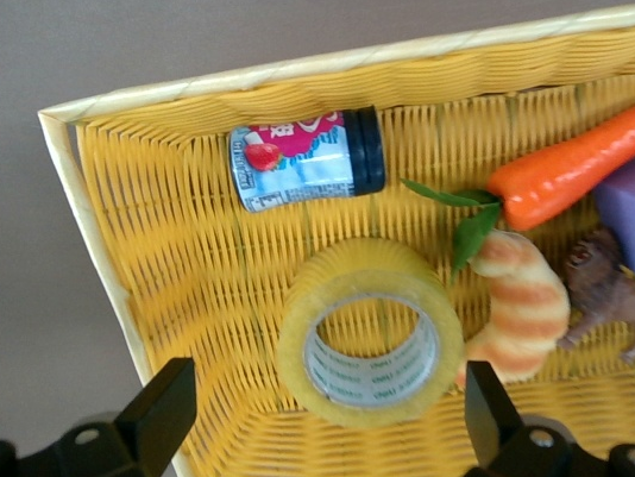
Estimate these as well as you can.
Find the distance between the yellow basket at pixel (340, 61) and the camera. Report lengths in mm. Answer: Approximately 208 millimeters.
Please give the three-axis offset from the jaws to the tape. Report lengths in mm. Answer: 15 millimeters right, 13 millimeters up and 104 millimeters forward, relative to the hand.
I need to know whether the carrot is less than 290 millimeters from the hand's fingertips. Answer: yes
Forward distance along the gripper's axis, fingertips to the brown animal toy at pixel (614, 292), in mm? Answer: About 123 millimeters along the axis.
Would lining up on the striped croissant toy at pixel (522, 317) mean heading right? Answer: yes
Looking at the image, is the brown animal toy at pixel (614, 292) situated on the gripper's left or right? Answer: I'm going with right.
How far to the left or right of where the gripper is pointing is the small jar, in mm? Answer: My estimate is 19 millimeters left.
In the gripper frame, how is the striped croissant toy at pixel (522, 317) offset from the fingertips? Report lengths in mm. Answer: Measured from the fingertips in the tool frame, the striped croissant toy at pixel (522, 317) lies 111 millimeters right, 26 millimeters down and 122 millimeters forward.
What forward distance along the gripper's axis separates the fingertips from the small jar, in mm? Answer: Around 82 millimeters to go.
